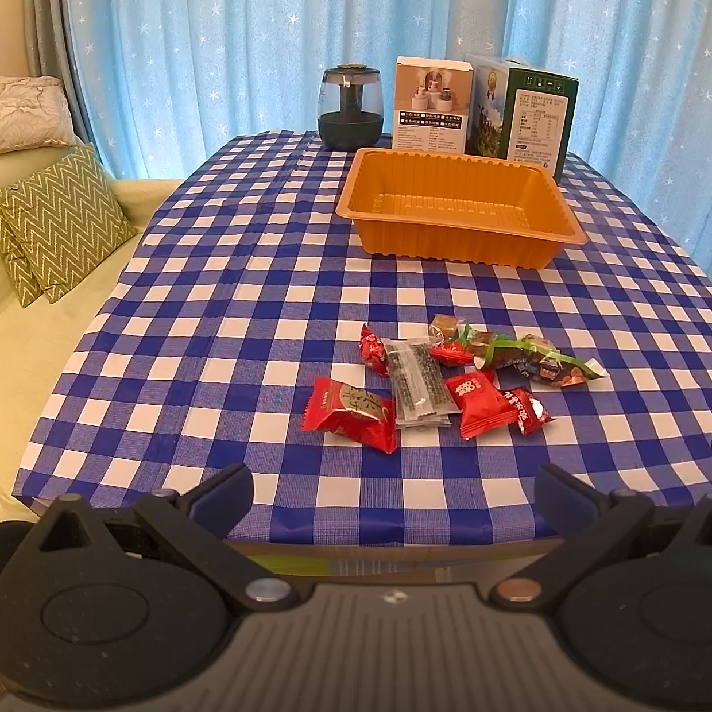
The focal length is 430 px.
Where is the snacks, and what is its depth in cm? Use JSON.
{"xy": [440, 381], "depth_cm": 33.2}
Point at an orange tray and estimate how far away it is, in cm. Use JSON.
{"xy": [460, 207], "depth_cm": 57.8}
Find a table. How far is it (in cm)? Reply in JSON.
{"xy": [188, 321], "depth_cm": 39.3}
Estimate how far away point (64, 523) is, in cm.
6.9
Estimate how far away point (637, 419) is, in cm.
33.3
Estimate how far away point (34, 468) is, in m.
0.259
